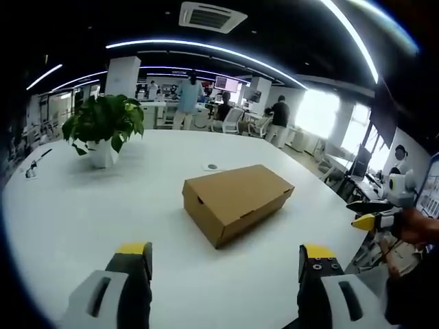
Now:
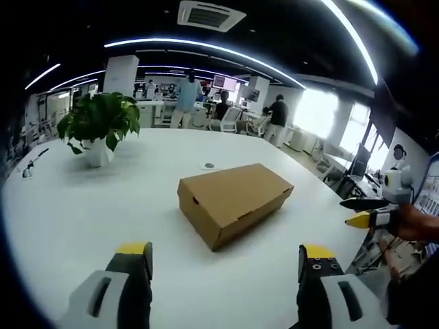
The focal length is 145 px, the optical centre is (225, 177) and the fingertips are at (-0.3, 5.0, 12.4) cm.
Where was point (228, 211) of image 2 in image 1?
[231, 210]
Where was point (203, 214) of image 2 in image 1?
[207, 213]
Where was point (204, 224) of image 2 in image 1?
[208, 223]
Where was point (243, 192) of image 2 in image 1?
[245, 193]
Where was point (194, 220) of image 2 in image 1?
[198, 219]
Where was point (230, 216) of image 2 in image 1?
[233, 215]
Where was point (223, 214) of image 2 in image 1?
[226, 213]
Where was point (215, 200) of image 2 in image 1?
[218, 200]
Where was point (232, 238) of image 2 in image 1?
[234, 236]
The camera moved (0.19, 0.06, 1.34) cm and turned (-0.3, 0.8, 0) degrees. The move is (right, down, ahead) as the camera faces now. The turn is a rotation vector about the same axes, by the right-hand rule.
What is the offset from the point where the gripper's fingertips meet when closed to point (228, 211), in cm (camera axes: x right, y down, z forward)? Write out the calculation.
Same point in image 1: (231, 210)
Lens distortion: small
With the camera's turn undone = (231, 210) rotated by (0.3, -0.8, 0) degrees = (229, 209)
Parallax in y = 209 - 211 = -2 px, too small to triangulate
Estimated depth ~ 26.6 cm
Right of the camera = (x - centre x) * depth / focal length = (228 - 225) * 26.6 / 145 = 0.6 cm
Down from the camera = (y - centre y) * depth / focal length = (211 - 177) * 26.6 / 145 = 6.2 cm
From the fingertips = (right, down, depth) - fingertips = (0.6, 6.2, 26.6) - (-0.3, 5.0, 12.4) = (0.9, 1.2, 14.2) cm
Between the fingers? no
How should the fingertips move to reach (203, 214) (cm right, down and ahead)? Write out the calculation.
Same point in image 1: (207, 213)
Lens distortion: small
With the camera's turn undone = (207, 213) rotated by (0.3, -0.8, 0) degrees = (205, 212)
Parallax in x = 205 - 203 = 2 px, too small to triangulate
Estimated depth ~ 26.7 cm
Right of the camera ~ -4.2 cm
Down from the camera ~ 7.0 cm
From the fingertips = (right, down, depth) - fingertips = (-4.2, 7.0, 26.7) - (-0.3, 5.0, 12.4) = (-3.9, 2.0, 14.3) cm
Between the fingers? no
